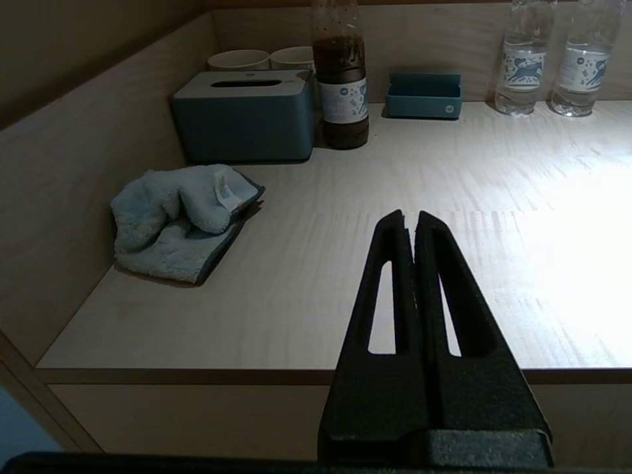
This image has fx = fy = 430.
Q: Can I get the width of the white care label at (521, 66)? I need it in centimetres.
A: about 5.9 centimetres
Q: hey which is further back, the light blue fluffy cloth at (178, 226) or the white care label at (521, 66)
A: the white care label
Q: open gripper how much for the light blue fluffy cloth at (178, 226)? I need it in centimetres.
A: about 11.6 centimetres
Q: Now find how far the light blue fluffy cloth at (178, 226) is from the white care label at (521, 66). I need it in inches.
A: about 20.1 inches
